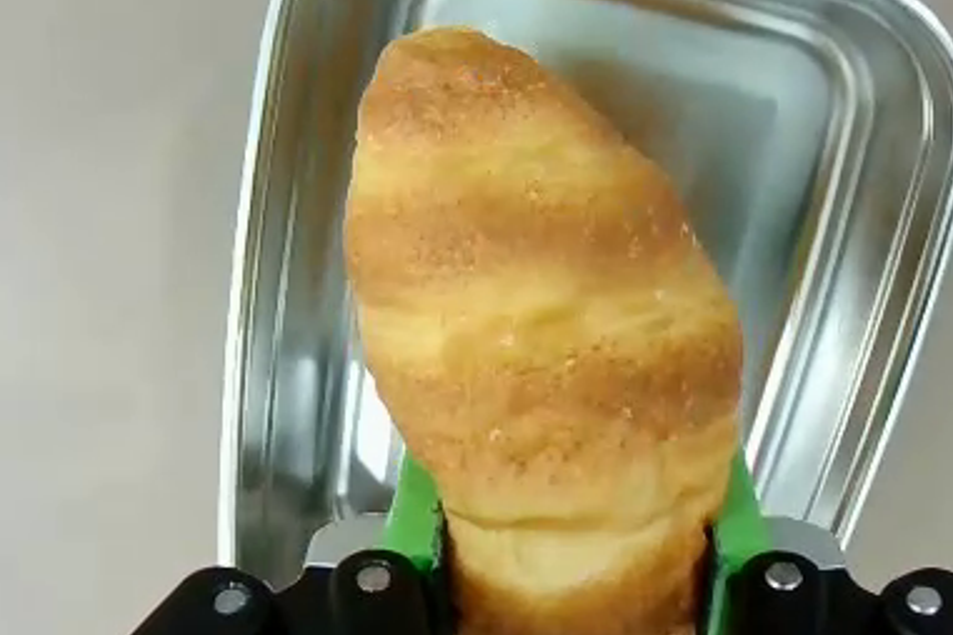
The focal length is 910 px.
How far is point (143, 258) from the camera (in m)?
0.225
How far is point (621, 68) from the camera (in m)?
0.200
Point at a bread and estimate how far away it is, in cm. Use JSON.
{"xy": [554, 348], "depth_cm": 10.7}
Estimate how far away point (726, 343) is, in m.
0.117
